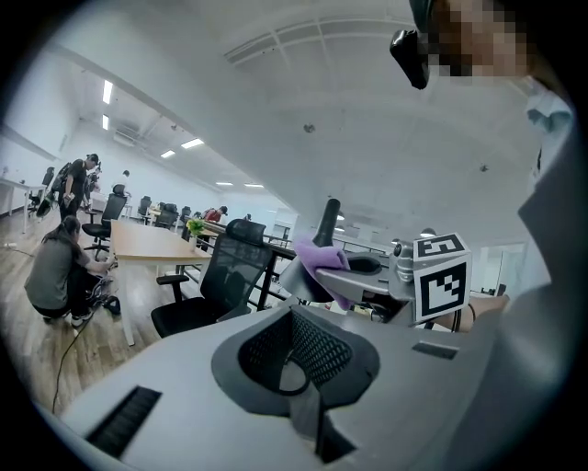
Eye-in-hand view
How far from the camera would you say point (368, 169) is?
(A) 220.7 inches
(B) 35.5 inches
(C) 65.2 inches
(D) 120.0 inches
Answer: D
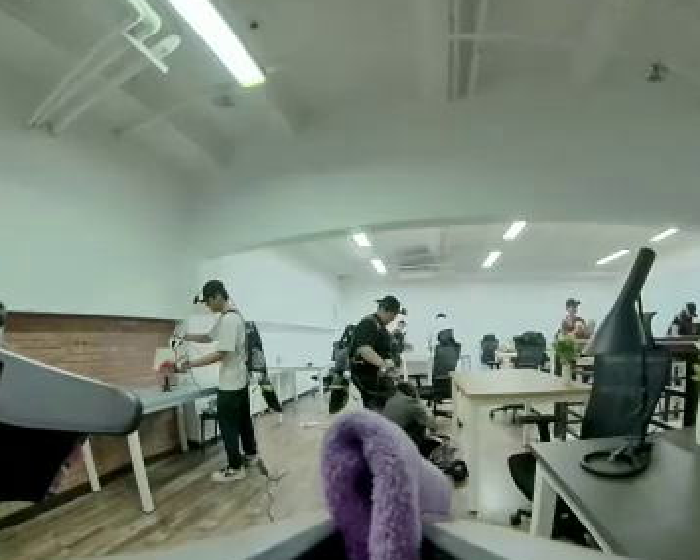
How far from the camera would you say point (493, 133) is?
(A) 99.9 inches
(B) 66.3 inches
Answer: A
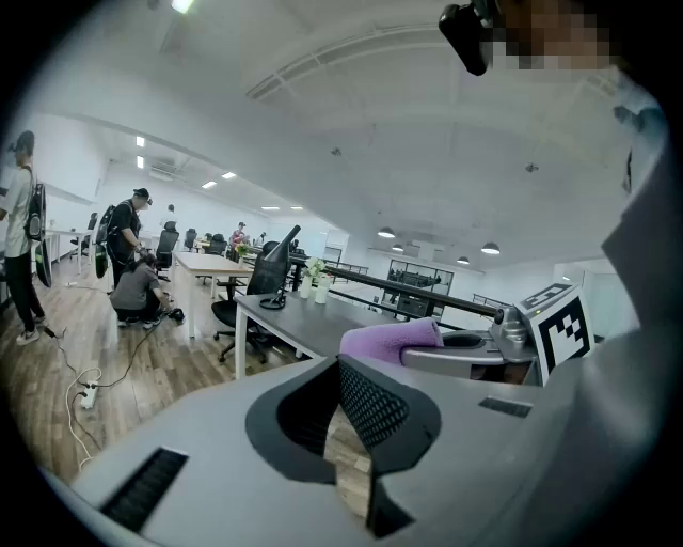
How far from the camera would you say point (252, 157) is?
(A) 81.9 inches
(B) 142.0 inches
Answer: A
